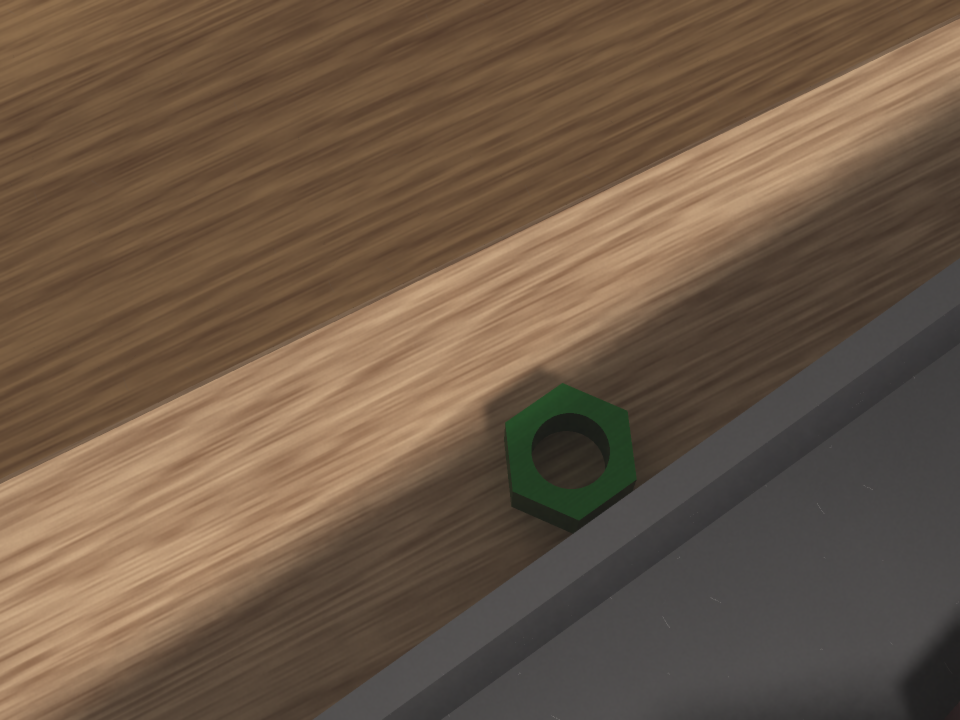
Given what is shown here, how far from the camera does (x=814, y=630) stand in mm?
434

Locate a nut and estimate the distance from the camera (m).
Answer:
(581, 420), 0.442 m

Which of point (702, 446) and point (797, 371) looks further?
point (797, 371)

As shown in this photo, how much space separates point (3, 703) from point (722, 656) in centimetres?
18.4

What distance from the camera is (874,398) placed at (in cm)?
44.0

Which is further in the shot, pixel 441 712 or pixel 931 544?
pixel 931 544

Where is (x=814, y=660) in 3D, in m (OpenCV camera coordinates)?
(0.086, 0.077, 0.432)

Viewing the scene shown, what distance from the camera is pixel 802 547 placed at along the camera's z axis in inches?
17.36

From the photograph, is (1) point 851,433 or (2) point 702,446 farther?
(1) point 851,433

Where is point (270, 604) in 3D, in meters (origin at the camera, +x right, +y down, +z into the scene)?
(-0.055, 0.064, 0.439)

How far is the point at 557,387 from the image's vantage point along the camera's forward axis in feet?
1.44

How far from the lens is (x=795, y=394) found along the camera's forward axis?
14.92 inches

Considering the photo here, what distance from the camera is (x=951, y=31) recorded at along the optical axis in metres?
0.49

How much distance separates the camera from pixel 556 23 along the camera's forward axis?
4.537ft

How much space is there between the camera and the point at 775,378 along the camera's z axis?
459 mm

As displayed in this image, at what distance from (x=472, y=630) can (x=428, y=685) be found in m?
0.01

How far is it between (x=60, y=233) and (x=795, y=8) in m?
0.62
